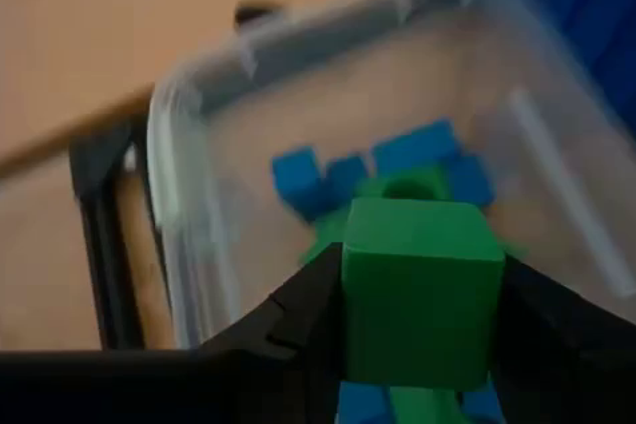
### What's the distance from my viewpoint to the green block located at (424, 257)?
It's 0.080 m away.

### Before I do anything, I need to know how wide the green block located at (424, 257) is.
About 0.030 m.

